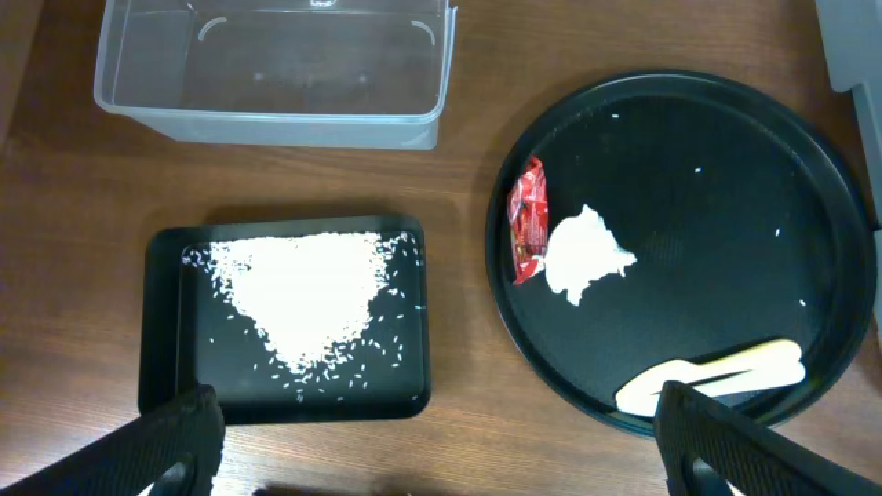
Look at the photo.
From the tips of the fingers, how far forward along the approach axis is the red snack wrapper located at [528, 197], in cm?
33.0cm
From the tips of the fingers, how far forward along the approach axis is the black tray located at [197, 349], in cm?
28.2cm
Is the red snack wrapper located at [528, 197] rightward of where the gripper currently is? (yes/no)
yes
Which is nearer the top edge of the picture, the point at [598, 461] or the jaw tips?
the jaw tips
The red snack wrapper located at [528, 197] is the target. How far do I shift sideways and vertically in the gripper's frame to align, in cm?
8.1cm to the right; 7.0cm down
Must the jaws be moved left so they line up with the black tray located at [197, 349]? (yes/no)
yes
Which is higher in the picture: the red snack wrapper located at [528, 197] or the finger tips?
the red snack wrapper located at [528, 197]
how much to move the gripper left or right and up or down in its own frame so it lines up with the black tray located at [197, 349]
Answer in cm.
24.4cm to the left; 21.3cm down
